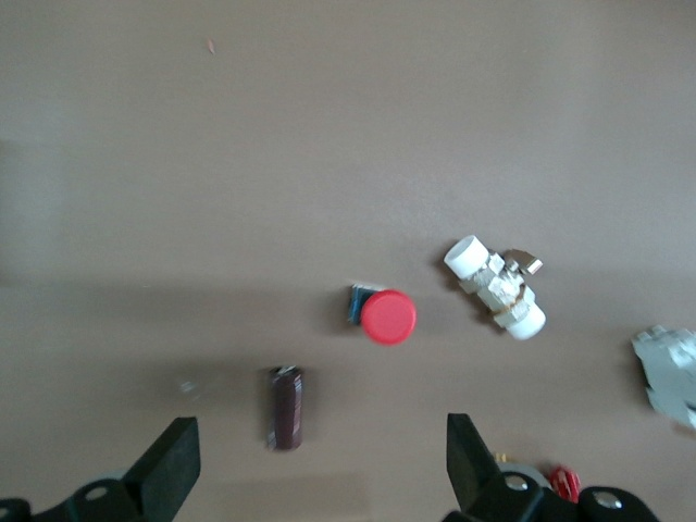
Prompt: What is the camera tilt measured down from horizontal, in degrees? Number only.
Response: 81

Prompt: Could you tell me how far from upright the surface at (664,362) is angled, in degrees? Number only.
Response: 5

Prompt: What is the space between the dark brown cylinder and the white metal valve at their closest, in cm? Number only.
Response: 15

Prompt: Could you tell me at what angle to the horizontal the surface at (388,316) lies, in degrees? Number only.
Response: 3

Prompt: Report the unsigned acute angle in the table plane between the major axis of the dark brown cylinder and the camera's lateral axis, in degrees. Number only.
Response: 89

